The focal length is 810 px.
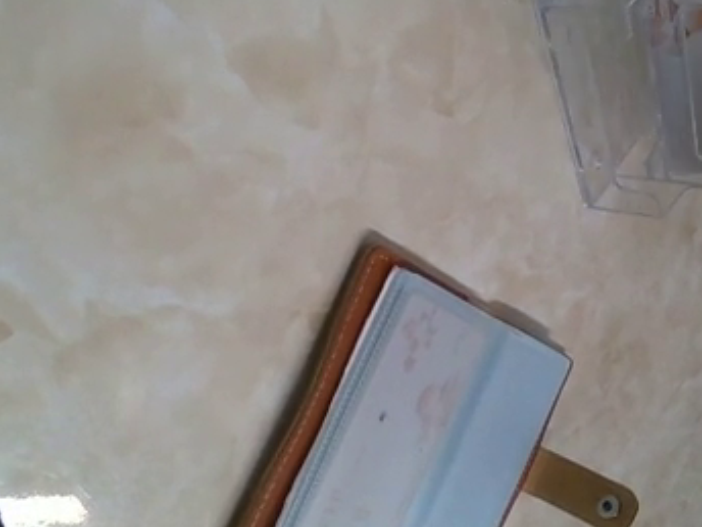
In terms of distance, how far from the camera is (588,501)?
0.343 m

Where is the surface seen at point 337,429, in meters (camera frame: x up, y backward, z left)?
(-0.050, -0.242, 0.004)

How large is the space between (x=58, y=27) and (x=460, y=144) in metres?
0.136

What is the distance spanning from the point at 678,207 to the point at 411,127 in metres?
0.218

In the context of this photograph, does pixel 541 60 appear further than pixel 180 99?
Yes

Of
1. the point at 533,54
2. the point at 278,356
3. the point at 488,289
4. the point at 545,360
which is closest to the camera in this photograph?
the point at 278,356

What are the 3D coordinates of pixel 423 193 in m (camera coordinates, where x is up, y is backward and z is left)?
(0.022, -0.252, -0.023)

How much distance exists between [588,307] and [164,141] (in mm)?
237

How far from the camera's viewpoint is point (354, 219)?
0.763 feet

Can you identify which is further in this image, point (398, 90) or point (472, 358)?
point (472, 358)

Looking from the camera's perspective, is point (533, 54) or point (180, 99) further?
point (533, 54)

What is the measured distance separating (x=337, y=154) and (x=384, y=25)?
37 millimetres

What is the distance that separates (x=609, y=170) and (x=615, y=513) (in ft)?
0.478

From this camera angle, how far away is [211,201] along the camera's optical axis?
0.196 m

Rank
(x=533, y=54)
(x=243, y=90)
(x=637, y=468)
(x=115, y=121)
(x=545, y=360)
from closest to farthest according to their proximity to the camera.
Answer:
(x=115, y=121)
(x=243, y=90)
(x=533, y=54)
(x=545, y=360)
(x=637, y=468)

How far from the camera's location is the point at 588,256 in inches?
13.58

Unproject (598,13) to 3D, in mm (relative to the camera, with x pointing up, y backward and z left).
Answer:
(92, -288, -91)

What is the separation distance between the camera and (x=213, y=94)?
0.187m

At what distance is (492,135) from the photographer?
0.882 ft

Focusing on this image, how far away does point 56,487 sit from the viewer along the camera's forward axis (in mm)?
189

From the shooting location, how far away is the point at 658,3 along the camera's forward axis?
260mm

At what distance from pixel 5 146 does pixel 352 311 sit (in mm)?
110

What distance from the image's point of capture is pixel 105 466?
19.7cm
